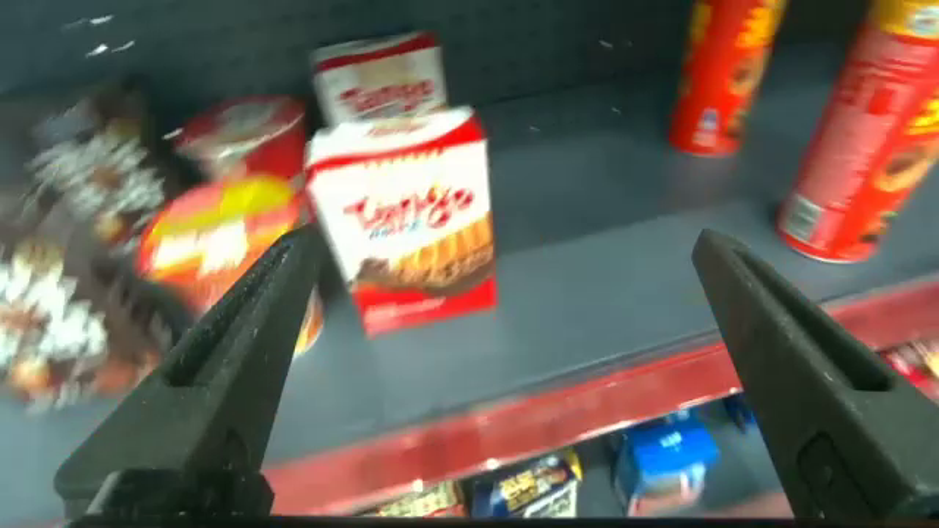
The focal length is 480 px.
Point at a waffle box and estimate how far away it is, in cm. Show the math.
Position in the image: (396, 169)
Opposite edges: (327, 233), (490, 211)
Apparent size = √((490 - 327)² + (233 - 211)²) = 164 px
True size ≈ 9.9 cm
Depth = focal length × true size / apparent size = 480 × 9.9 / 164 = 29.0 cm
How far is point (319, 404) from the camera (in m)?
0.31
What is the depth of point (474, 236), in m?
0.31
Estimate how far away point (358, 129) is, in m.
0.28
